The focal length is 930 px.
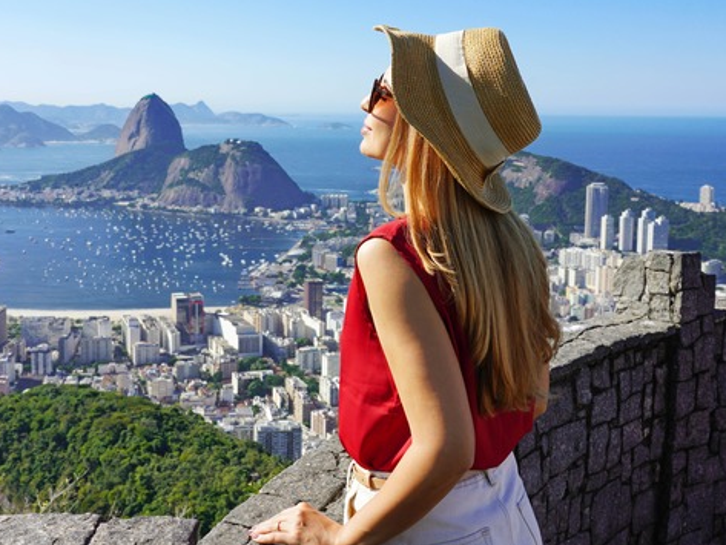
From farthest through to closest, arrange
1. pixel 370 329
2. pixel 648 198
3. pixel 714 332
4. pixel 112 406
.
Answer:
pixel 648 198, pixel 112 406, pixel 714 332, pixel 370 329

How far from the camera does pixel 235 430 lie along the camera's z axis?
43.0 feet

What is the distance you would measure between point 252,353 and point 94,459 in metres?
17.6

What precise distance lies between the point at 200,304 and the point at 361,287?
1131 inches

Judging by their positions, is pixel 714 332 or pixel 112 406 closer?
pixel 714 332

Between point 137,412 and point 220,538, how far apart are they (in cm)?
825

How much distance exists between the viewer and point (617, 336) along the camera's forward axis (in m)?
3.10

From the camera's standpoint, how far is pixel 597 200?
35071 millimetres

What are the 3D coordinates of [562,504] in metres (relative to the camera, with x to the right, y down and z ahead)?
(0.60, 0.70, 2.89)

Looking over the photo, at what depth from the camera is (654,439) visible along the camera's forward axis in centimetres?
331

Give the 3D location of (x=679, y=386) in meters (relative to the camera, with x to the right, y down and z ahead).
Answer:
(1.10, 0.40, 3.35)

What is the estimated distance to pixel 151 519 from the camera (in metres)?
1.41

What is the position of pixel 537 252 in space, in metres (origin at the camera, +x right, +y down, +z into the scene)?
(0.25, -0.03, 1.36)

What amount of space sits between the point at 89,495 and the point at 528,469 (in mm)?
2442

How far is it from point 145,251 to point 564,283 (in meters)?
31.1

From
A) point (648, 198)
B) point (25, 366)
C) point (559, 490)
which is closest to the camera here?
point (559, 490)

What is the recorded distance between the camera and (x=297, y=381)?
18.9m

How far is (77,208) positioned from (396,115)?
237 ft

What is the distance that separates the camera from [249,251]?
167ft

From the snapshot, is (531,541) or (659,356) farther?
(659,356)

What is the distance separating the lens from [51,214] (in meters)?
66.8

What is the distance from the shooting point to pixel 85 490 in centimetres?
430

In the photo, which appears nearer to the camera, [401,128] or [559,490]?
[401,128]
